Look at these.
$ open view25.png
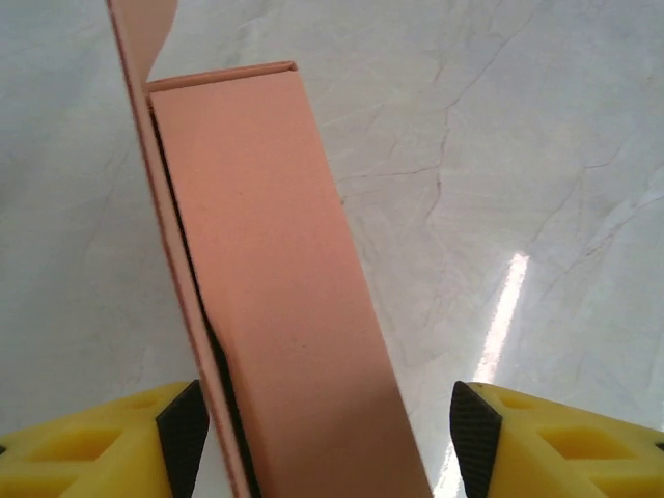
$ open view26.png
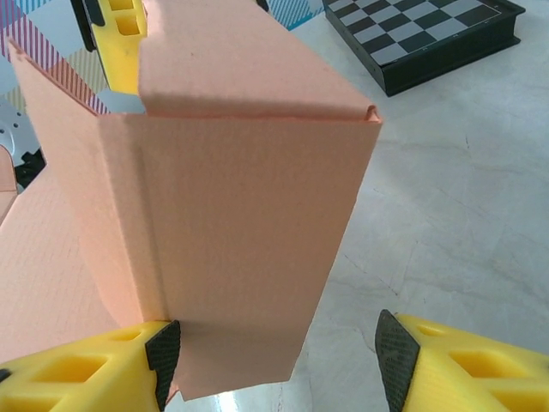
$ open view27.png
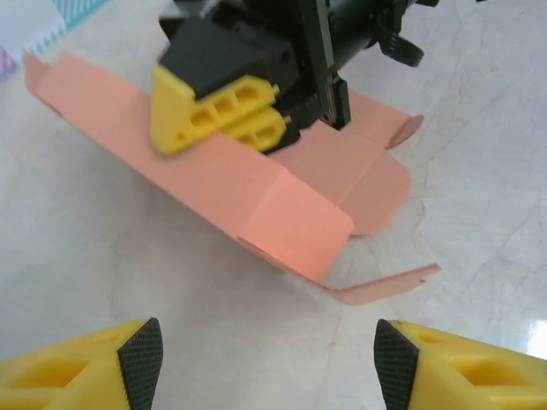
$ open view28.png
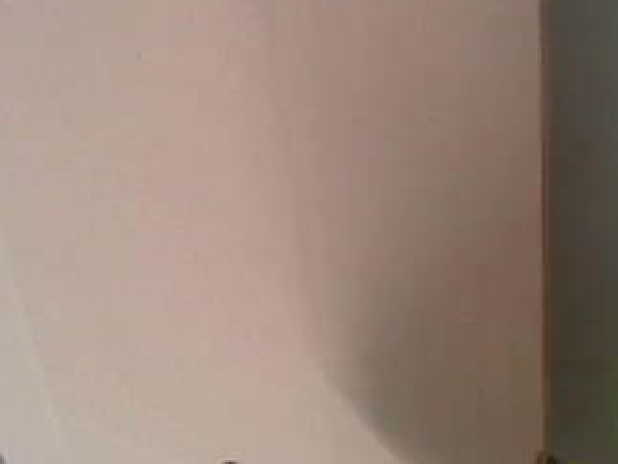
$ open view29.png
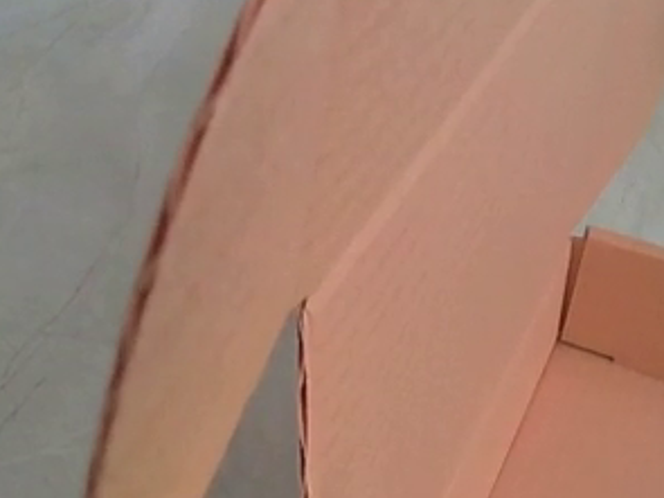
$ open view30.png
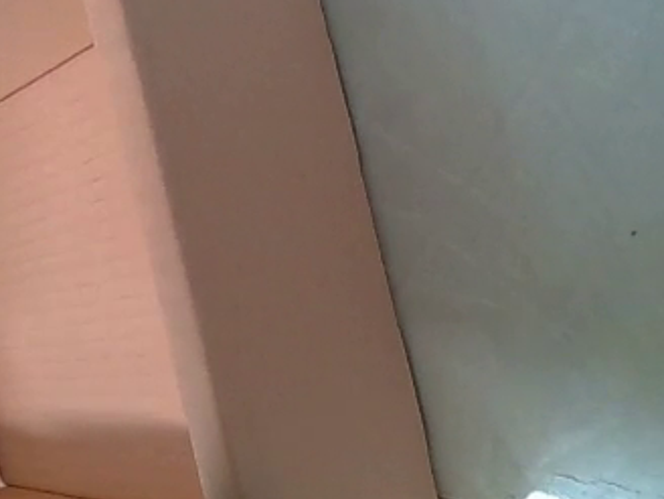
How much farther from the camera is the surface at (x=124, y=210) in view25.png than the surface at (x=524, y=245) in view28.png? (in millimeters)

108 millimeters.

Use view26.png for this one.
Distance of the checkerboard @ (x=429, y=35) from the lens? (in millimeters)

457 millimeters.

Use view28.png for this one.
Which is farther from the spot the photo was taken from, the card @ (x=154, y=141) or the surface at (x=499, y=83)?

The card @ (x=154, y=141).

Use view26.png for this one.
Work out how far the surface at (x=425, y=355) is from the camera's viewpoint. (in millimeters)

66 millimeters.

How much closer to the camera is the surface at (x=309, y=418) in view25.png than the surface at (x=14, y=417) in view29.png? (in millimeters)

104 millimeters.

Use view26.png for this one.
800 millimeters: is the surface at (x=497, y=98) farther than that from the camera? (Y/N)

N.

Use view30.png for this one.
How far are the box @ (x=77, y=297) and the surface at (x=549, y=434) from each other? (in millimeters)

112 millimeters.

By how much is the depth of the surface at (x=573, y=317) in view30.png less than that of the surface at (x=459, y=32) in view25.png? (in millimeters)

131 millimeters.

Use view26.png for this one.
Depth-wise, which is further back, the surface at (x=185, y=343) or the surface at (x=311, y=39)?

The surface at (x=311, y=39).

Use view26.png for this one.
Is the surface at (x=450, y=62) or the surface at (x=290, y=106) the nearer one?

The surface at (x=290, y=106).

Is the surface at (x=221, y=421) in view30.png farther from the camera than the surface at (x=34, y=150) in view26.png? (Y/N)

N.

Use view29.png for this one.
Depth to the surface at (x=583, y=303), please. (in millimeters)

243 millimeters.

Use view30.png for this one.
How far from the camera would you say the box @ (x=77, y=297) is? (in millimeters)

180 millimeters.

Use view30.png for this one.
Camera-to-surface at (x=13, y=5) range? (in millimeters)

121 millimeters.

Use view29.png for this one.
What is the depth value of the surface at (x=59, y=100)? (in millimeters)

250 millimeters.

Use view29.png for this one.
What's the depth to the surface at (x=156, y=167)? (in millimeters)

248 millimeters.

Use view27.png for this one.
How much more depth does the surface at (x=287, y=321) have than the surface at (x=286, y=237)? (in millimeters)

86 millimeters.

